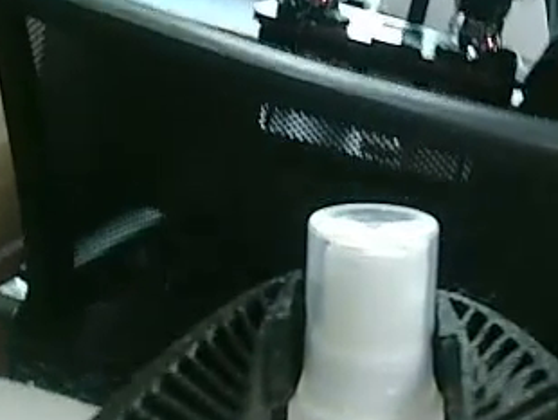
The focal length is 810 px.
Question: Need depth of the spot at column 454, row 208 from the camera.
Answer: 0.433 m

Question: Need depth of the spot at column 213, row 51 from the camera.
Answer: 0.413 m

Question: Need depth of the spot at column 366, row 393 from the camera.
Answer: 0.126 m

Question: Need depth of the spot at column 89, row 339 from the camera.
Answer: 0.596 m

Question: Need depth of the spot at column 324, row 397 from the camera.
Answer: 0.128 m

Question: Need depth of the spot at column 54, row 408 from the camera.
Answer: 0.417 m

